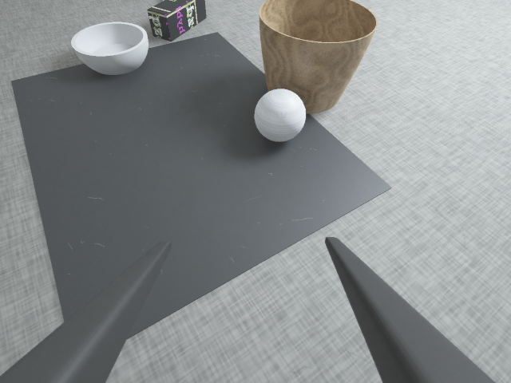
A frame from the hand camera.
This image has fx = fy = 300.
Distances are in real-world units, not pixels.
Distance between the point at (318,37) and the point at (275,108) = 5 inches
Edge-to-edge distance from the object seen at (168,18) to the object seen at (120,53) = 1 inch
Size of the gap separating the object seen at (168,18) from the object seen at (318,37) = 5 inches
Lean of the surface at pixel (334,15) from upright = 7°
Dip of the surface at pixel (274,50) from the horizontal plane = 83°
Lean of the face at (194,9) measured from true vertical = 0°
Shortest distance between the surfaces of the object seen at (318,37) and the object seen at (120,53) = 5 inches
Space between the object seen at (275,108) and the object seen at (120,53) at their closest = 5 inches
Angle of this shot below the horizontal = 52°
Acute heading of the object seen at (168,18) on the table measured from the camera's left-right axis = 63°
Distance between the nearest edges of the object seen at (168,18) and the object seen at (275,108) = 7 inches
